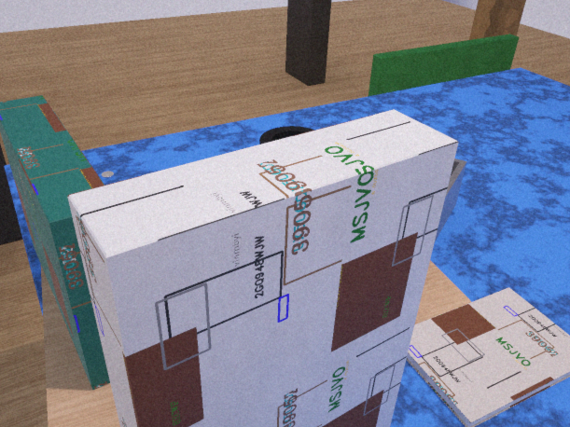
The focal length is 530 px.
Given the surface at (97,309) and the book at (492,355), the farther one from the lens is the book at (492,355).
As far as I can tell, the surface at (309,218) is 26 cm from the camera.
From the viewpoint of this photo, the surface at (475,58) is 237 cm away.
Looking at the surface at (415,281) and the surface at (457,179), the one further back is the surface at (457,179).
Measured point to point, the surface at (291,116) and the book at (492,355) are 66 cm apart.
As far as I can tell, the surface at (291,116) is 108 cm from the camera.
The distance between the lens and the surface at (176,309) is 24 cm.
